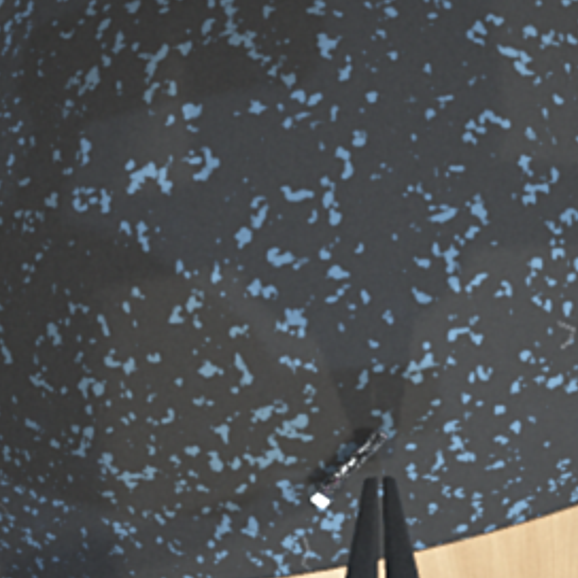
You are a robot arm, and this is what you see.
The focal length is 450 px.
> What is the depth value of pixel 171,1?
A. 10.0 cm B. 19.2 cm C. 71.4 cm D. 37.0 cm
A
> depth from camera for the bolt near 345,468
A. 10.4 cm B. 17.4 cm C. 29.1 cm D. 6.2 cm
A
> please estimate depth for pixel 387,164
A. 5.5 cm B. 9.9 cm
B
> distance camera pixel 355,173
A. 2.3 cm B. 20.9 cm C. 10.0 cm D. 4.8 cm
C
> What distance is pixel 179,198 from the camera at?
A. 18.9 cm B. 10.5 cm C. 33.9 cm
B
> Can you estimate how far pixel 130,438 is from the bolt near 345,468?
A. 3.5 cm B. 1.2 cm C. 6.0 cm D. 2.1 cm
C
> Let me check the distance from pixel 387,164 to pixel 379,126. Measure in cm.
0.9 cm.
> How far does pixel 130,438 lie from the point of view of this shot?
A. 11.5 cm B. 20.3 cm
A
